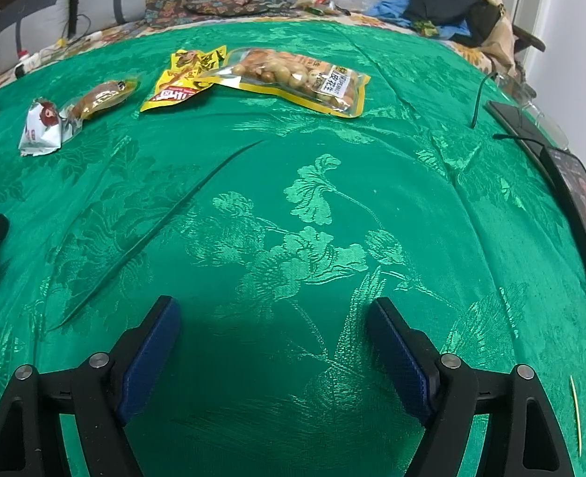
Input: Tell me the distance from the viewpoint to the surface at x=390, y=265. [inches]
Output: 5.3 in or so.
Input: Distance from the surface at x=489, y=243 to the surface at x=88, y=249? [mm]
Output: That's roughly 232 mm.
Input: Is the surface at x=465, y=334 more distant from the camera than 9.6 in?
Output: no
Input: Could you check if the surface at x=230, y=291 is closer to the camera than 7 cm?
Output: no
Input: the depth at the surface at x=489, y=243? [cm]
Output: Roughly 14.6 cm from the viewpoint.
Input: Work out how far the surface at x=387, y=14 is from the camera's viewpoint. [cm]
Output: Looks like 82.4 cm.
